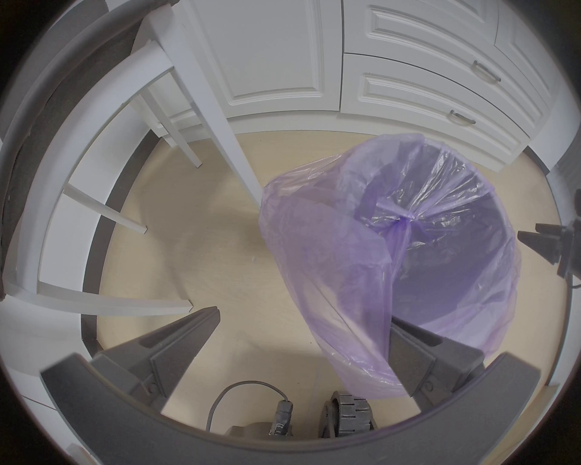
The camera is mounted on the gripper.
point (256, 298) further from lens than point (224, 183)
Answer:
No.
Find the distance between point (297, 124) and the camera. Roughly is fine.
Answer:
Roughly 0.48 m.
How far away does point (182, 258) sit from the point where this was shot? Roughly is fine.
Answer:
0.40 m from the camera.
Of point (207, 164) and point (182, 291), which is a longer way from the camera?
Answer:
Point (207, 164) is further away.
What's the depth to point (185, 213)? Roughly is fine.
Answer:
0.45 m from the camera.
